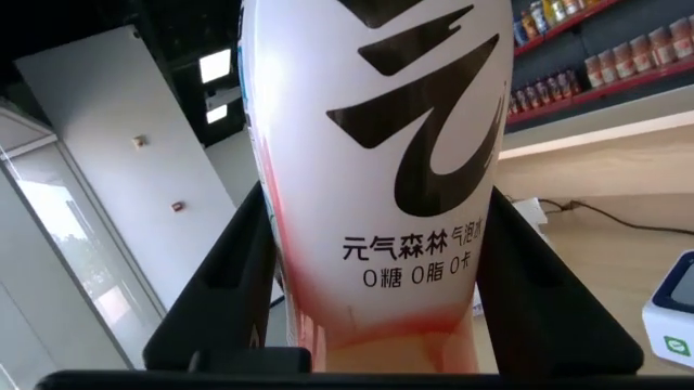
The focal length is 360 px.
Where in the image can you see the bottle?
(378, 163)

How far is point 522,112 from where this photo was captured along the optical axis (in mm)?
2258

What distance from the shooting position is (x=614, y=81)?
1.86 meters

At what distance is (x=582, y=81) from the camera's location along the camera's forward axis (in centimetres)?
206.9

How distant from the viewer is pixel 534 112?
2204mm

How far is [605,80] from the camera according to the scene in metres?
1.90

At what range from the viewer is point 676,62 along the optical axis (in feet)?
5.38
